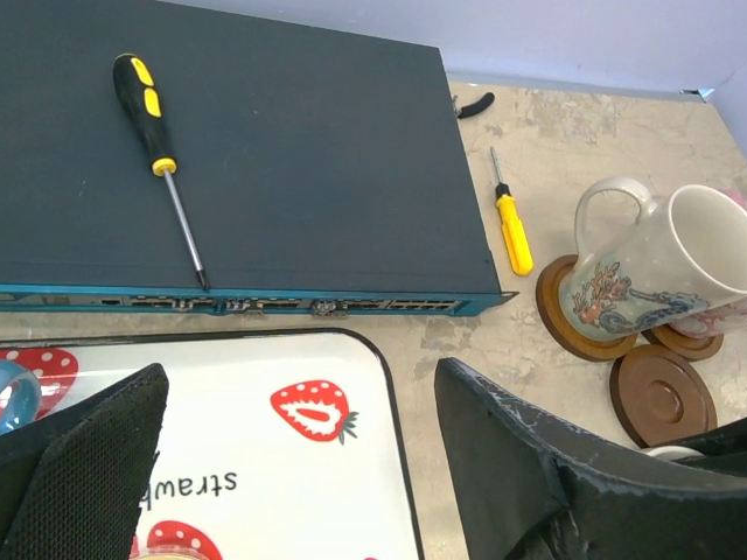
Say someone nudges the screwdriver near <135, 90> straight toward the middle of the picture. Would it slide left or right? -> right
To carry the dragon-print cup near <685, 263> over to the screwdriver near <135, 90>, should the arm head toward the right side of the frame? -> no
